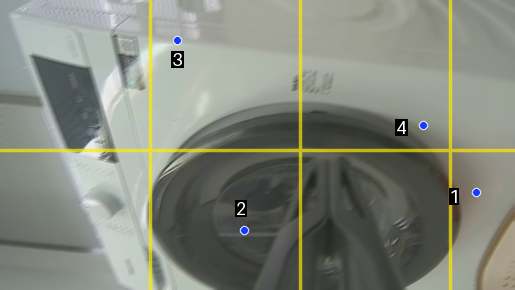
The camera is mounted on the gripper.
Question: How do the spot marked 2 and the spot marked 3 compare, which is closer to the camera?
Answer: The spot marked 3, I think.

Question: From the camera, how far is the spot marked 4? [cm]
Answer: It's about 41.4 centimetres away.

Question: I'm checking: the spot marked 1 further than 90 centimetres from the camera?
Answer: Nope.

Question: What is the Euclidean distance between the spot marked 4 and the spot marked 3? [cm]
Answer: Around 32.1 centimetres, point to point.

